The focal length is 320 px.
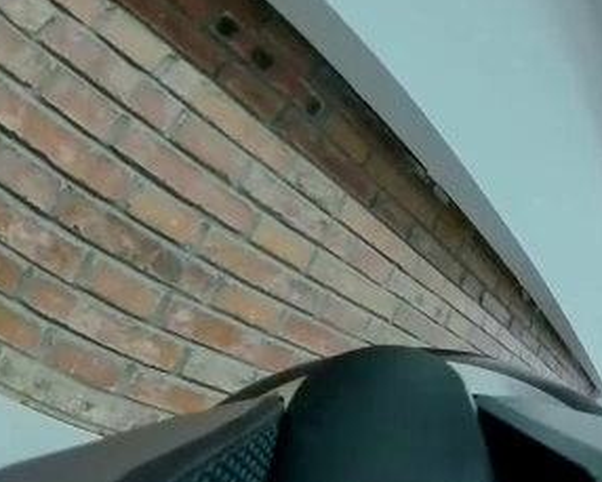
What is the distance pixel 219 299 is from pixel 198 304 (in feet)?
0.106

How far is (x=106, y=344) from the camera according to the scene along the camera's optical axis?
0.419 metres

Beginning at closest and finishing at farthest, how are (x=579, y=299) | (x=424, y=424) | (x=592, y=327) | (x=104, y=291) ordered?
(x=424, y=424) < (x=104, y=291) < (x=579, y=299) < (x=592, y=327)

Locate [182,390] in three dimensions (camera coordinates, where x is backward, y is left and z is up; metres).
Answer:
(-0.467, 0.190, -0.227)

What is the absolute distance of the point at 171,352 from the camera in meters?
0.460

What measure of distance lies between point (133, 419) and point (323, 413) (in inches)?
18.76

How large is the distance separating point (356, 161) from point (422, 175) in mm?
183

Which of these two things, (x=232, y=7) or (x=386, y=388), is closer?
(x=386, y=388)

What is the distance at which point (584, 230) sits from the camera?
35.42 inches

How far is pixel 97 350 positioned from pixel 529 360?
1376 millimetres

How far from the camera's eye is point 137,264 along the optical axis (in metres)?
0.437

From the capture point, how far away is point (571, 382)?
1372 mm

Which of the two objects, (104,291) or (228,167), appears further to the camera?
(228,167)

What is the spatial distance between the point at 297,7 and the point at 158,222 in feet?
1.205

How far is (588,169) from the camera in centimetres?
90.2

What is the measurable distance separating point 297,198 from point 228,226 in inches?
4.92

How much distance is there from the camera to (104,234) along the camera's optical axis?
41.5 centimetres

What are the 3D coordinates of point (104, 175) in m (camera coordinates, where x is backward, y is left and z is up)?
(-0.410, 0.268, 0.086)

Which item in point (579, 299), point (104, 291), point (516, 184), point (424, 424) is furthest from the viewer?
point (579, 299)

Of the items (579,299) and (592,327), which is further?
(592,327)

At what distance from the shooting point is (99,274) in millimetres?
415

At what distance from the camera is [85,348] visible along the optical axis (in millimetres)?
406

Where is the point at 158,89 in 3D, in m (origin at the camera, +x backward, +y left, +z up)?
(-0.431, 0.210, 0.214)
